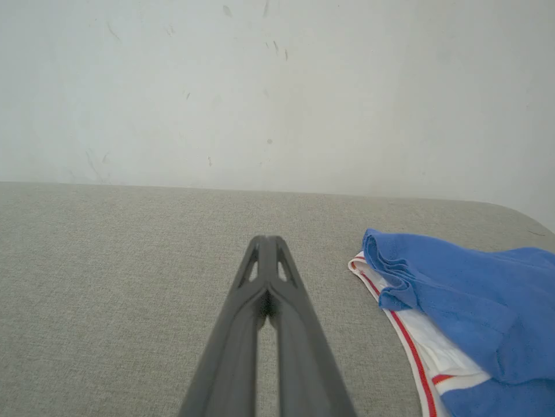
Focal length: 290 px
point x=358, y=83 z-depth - 505 mm
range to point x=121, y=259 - 295 mm
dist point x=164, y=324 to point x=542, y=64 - 686 mm
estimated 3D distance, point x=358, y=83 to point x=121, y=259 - 464 mm
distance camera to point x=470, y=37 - 461 mm
